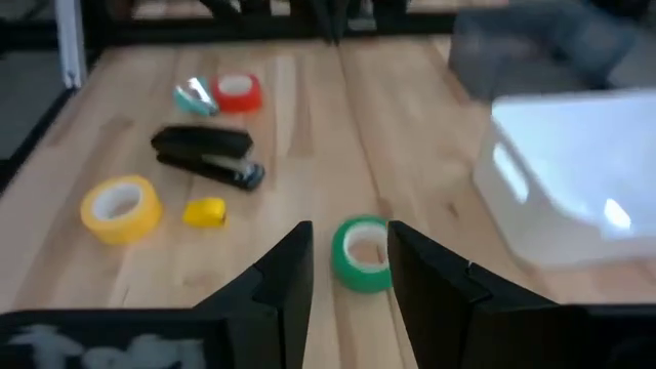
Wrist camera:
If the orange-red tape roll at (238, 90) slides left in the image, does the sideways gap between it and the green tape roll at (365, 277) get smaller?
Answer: no
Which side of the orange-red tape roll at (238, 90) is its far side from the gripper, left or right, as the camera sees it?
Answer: left
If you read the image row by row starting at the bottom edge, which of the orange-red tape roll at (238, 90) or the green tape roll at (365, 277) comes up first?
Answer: the green tape roll
